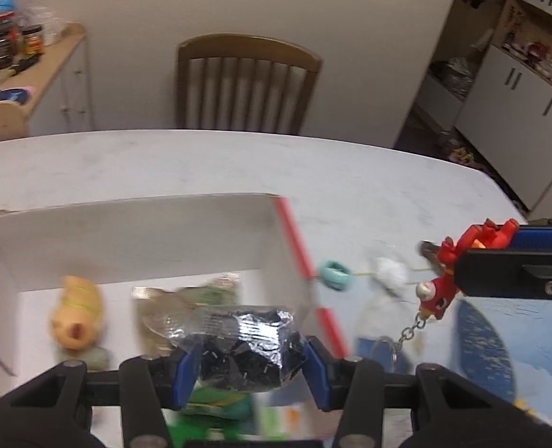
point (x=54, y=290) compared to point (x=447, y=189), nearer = point (x=54, y=290)
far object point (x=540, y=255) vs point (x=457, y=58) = point (x=457, y=58)
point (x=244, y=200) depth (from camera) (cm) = 31.8
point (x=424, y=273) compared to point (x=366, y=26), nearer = point (x=424, y=273)
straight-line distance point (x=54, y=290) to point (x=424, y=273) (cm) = 46.1
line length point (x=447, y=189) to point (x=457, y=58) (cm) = 260.8
